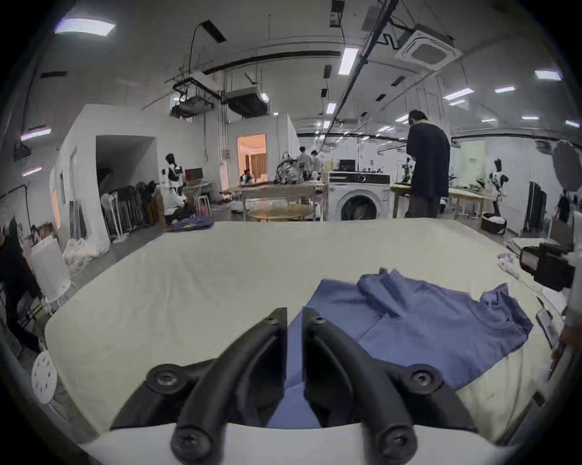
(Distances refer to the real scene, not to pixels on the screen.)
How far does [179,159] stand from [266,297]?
226.96 inches

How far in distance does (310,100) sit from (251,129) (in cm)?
421.5

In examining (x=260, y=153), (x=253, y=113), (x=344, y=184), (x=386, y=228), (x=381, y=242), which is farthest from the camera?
(x=260, y=153)

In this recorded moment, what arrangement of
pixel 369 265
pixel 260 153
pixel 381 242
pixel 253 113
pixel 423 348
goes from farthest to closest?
1. pixel 260 153
2. pixel 253 113
3. pixel 381 242
4. pixel 369 265
5. pixel 423 348

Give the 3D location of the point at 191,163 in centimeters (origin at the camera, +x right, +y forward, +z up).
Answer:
(-334.0, 485.9, 231.6)

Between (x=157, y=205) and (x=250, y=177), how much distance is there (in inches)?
107.94

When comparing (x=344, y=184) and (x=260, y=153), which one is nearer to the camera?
(x=344, y=184)

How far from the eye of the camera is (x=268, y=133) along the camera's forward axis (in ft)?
18.473

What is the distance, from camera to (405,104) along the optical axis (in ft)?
16.086

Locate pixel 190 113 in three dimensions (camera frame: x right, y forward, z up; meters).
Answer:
(-3.471, 4.317, 4.118)

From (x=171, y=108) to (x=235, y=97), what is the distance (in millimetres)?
2280

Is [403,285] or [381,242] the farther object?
[381,242]

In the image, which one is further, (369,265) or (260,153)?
(260,153)

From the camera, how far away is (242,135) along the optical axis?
570.9 cm

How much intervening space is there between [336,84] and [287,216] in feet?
26.694

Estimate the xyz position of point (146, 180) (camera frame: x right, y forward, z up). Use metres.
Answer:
(-4.208, 3.711, 1.519)

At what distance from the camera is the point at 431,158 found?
3.317 feet

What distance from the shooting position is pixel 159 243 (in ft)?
2.348

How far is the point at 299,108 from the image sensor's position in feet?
24.422

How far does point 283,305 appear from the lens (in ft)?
1.258

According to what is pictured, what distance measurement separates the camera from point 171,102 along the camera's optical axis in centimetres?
368.6

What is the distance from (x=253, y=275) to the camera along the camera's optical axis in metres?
0.502

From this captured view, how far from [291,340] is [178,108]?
6.502 meters
